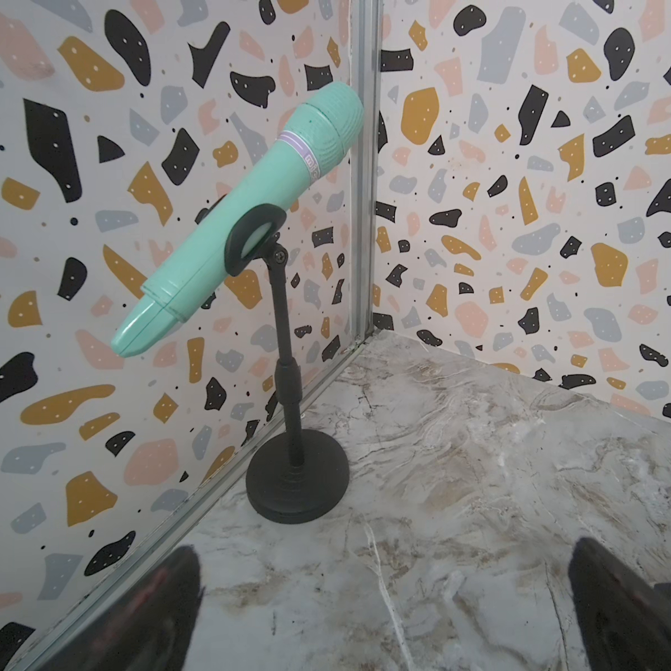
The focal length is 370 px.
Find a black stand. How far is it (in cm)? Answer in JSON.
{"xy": [298, 467], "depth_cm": 41.4}
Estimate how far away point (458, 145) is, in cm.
50.9
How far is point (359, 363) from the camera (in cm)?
59.8
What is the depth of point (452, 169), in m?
0.526
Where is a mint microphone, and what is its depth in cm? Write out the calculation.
Position in the image: (306, 152)
Opposite edges: (125, 356), (354, 93)
Size in pixels = √((354 - 125)² + (356 - 93)²) = 349 px
Actual size ≈ 22.4 cm
Depth = focal length · actual size / size in pixels = 370 · 22.4 / 349 = 23.7 cm
